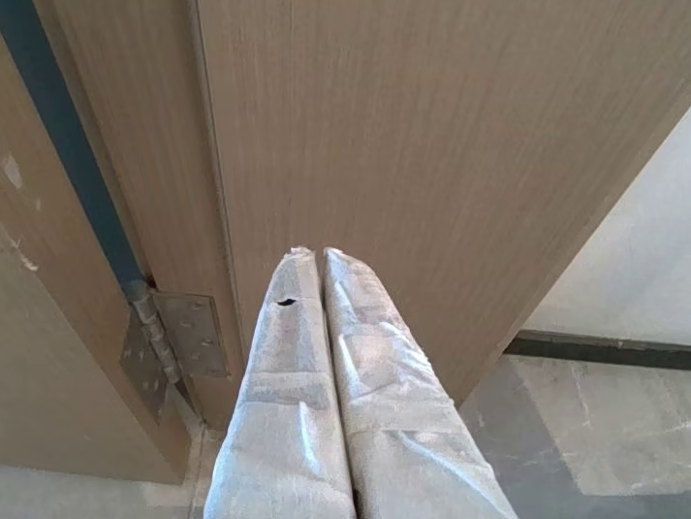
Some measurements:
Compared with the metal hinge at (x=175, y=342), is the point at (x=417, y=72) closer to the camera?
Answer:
Yes
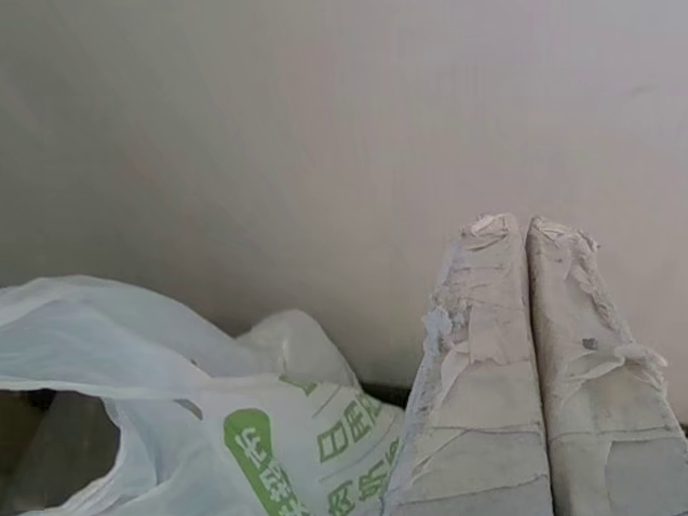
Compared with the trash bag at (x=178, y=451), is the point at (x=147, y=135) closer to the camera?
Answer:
No
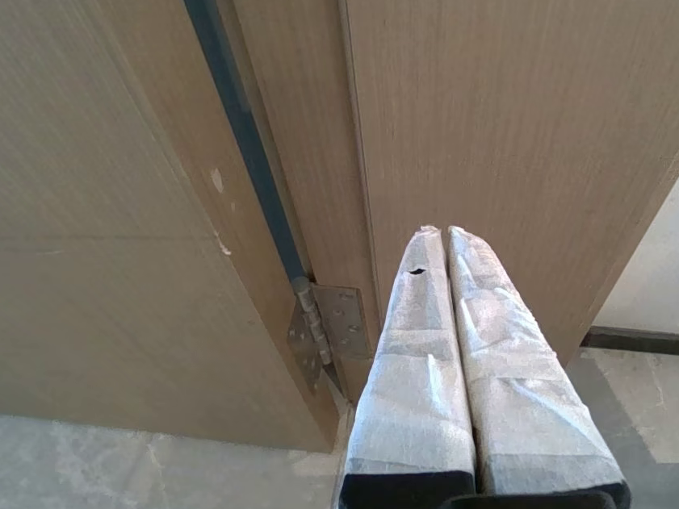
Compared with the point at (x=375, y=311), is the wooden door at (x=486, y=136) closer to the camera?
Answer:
Yes
